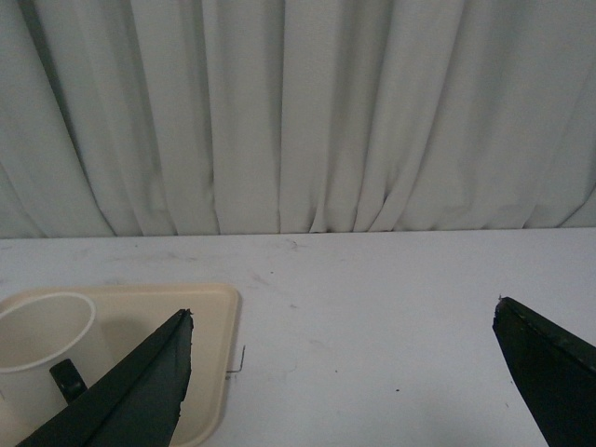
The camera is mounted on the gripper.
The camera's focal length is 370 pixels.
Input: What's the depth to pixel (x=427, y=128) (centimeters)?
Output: 49.9 cm
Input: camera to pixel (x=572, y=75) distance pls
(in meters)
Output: 0.472 m
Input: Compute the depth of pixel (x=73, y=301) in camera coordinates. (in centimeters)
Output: 34.4 cm
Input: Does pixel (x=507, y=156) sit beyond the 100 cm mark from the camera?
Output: no
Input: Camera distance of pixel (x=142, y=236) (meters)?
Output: 0.625 m
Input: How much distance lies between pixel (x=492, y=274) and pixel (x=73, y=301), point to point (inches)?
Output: 20.8 in
